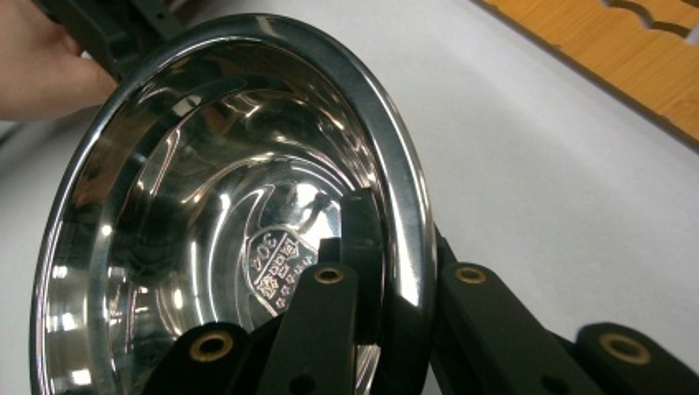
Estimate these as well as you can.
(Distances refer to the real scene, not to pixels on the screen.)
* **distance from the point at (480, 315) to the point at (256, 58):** 9.5 cm.
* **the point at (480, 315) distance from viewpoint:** 6.0 cm.
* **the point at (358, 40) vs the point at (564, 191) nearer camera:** The point at (564, 191).
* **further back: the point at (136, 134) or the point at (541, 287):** The point at (136, 134).
